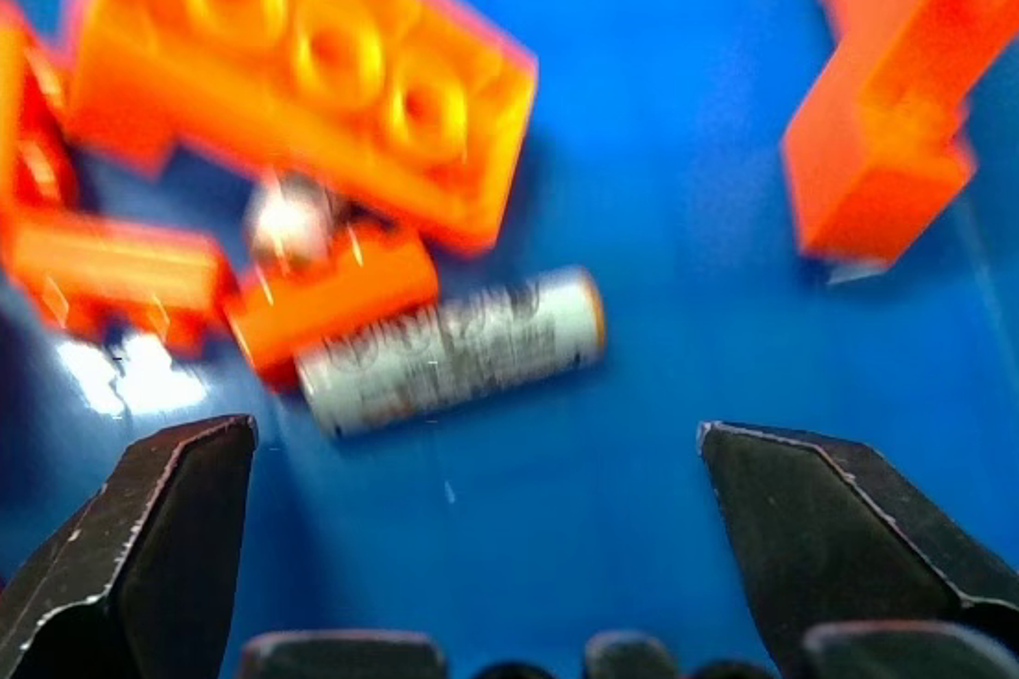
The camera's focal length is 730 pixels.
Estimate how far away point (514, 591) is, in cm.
10.9
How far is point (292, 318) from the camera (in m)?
0.105
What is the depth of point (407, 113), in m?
0.104
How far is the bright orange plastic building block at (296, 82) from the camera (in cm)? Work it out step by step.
Physical size ≈ 6.0 cm
Edge pixels: (82, 27), (522, 140)
Apparent size = √((522 - 82)² + (140 - 27)²) = 454 px
Distance = focal length × physical size / apparent size = 730 × 6.0 / 454 = 9.6 cm
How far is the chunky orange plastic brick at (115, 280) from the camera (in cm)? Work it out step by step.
Physical size ≈ 3.1 cm
Edge pixels: (0, 260), (220, 300)
Apparent size = √((220 - 0)² + (300 - 260)²) = 224 px
Distance = focal length × physical size / apparent size = 730 × 3.1 / 224 = 10.1 cm
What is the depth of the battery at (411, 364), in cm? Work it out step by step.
Physical size ≈ 4.5 cm
Edge pixels: (307, 397), (600, 307)
Apparent size = √((600 - 307)² + (397 - 307)²) = 307 px
Distance = focal length × physical size / apparent size = 730 × 4.5 / 307 = 10.7 cm
